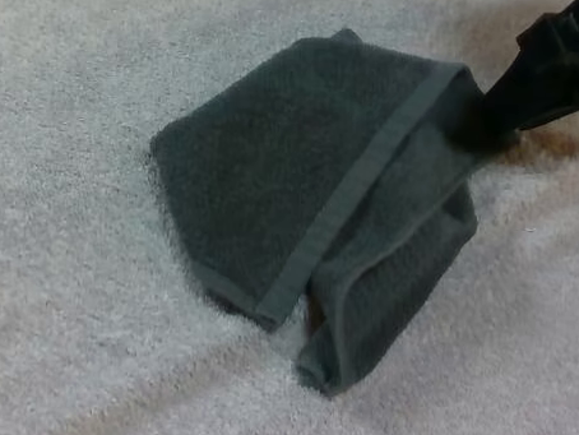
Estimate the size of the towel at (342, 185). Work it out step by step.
Real size ≈ 15.1 cm
Opposite edges: (233, 85), (441, 276)
Apparent size = sqrt((441 - 233)^2 + (276 - 85)^2) = 282 px
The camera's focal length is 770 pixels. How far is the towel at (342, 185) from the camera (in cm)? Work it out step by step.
Depth = focal length * real size / apparent size = 770 * 15.1 / 282 = 41.2 cm
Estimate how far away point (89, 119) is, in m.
0.421
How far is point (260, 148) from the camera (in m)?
0.405
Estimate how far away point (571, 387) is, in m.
0.393
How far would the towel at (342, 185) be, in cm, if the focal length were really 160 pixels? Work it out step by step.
Depth = focal length * real size / apparent size = 160 * 15.1 / 282 = 8.6 cm
